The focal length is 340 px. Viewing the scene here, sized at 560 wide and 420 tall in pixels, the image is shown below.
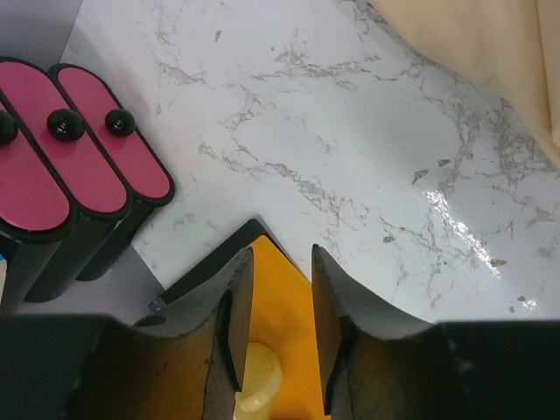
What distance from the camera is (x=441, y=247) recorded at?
285mm

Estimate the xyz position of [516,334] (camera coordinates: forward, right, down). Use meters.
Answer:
(0.033, 0.022, 0.012)

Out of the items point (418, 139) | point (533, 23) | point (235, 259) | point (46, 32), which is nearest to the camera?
point (235, 259)

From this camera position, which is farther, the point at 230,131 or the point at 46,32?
the point at 46,32

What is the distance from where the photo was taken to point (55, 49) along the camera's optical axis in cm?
42.1

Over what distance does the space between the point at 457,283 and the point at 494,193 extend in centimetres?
8.0

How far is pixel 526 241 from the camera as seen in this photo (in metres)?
0.256

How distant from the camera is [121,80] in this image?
1.304 feet

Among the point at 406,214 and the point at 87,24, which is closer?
the point at 406,214

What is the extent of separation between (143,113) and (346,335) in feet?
1.303

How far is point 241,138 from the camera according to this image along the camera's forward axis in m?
0.344

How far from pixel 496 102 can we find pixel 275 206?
20.5cm

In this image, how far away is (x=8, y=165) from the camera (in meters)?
0.272

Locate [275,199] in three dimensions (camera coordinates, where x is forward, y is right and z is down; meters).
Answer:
(0.346, -0.010, -0.011)

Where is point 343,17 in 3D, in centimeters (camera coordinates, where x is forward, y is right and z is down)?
(27.3, 4.7, -15.6)

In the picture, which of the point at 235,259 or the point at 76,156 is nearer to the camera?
the point at 235,259

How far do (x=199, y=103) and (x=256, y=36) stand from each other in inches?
3.63

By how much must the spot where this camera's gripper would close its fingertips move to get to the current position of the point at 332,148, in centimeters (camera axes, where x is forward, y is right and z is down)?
(15.6, 4.4, -7.4)

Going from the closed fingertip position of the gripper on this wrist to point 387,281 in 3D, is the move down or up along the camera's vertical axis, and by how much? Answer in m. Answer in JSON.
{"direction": "down", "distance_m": 0.046}

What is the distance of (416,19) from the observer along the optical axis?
23.4 centimetres

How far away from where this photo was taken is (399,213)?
293 millimetres

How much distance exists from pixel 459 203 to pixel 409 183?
0.042m

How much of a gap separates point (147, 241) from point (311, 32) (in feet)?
1.056

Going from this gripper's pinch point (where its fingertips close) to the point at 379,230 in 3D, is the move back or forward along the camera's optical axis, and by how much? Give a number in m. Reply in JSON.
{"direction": "forward", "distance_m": 0.156}

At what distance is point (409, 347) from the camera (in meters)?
0.041

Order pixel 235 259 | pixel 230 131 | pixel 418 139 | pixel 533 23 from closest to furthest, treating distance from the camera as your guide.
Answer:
pixel 235 259 < pixel 533 23 < pixel 418 139 < pixel 230 131

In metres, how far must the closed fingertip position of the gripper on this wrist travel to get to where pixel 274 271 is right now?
0.215
